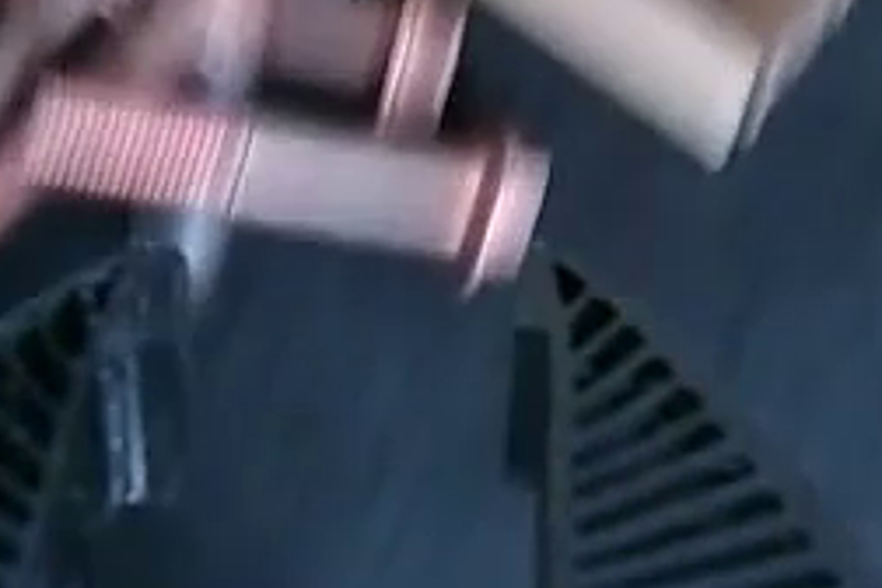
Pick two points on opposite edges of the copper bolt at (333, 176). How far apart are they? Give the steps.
Actual span: about 7.5 cm
Edges: (34, 107), (532, 223)
Span in the image = sqrt((532 - 34)^2 + (223 - 107)^2) = 511 px
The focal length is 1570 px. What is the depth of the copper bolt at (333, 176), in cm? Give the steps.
Depth = focal length * actual span / span in the image = 1570 * 7.5 / 511 = 23.0 cm
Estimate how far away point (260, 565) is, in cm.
25.8
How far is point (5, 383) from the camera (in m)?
0.117
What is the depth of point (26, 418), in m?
0.116
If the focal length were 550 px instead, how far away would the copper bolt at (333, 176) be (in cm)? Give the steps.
Depth = focal length * actual span / span in the image = 550 * 7.5 / 511 = 8.1 cm
